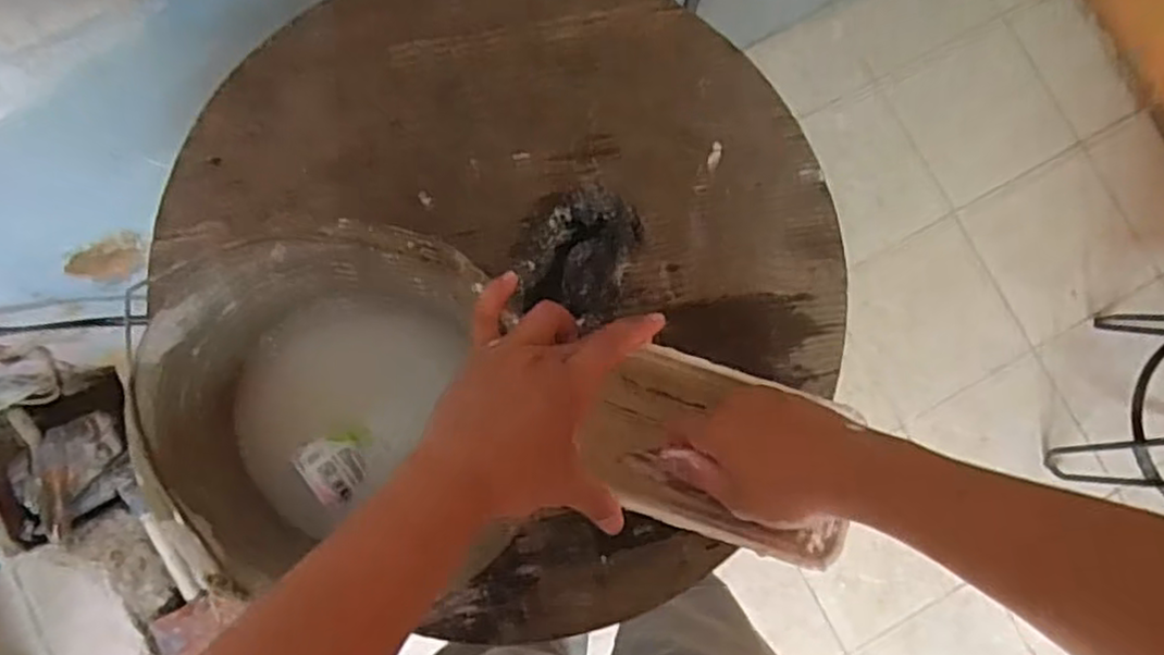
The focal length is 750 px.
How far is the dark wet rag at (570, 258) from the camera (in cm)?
61.8
